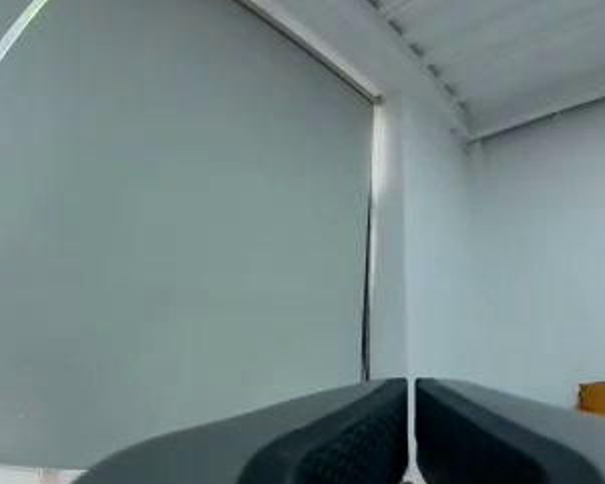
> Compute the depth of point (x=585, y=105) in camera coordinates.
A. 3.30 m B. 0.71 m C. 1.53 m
C. 1.53 m
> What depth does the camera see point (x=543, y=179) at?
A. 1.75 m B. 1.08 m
A. 1.75 m
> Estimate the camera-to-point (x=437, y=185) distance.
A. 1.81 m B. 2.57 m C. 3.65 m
A. 1.81 m
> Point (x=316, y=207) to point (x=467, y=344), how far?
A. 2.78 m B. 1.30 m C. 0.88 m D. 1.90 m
B. 1.30 m
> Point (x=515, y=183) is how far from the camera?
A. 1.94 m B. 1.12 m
A. 1.94 m
